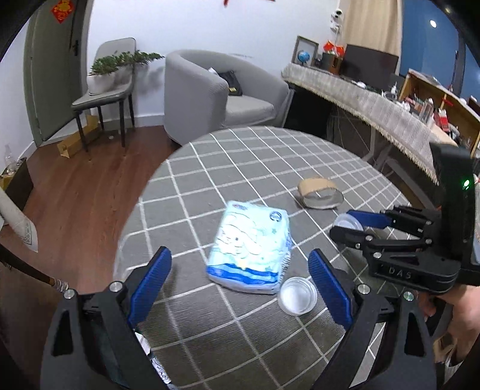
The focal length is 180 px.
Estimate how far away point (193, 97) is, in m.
0.758
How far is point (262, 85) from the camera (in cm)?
109.7
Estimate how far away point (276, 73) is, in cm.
134.3
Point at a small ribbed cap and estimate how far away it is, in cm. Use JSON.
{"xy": [296, 295], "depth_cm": 12.2}
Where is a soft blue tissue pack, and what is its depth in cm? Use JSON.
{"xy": [252, 247], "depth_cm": 13.8}
